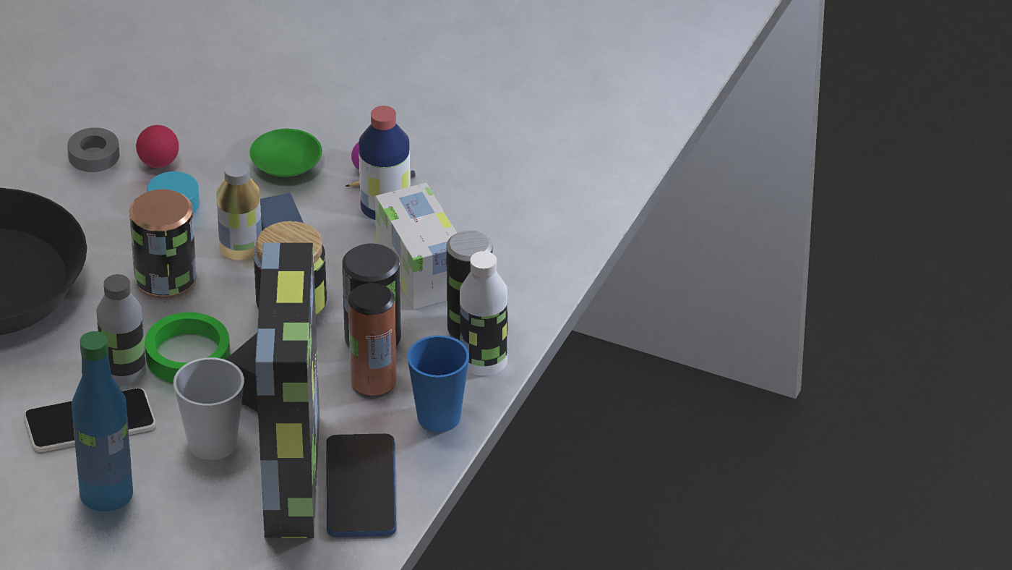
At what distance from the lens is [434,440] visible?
16.286 feet

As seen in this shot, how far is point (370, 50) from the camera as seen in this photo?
549.4cm

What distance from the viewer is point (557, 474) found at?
6.060 meters

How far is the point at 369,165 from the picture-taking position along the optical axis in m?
5.198

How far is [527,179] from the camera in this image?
5308mm

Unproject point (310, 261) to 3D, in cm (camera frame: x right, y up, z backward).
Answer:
(-21.5, 2.6, -479.1)

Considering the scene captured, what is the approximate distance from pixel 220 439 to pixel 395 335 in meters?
0.236

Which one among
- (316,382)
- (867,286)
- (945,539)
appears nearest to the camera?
(316,382)

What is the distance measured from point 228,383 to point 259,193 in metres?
0.313

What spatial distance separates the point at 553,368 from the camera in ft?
20.414

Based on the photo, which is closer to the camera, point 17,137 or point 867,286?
point 17,137

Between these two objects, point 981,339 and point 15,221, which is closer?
point 15,221

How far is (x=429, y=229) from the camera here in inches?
201.49

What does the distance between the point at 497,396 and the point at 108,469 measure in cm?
47.5

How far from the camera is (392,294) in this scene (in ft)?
16.241

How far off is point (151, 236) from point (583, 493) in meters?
1.136

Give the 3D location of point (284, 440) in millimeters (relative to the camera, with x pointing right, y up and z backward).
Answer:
(-241, -169, -4746)
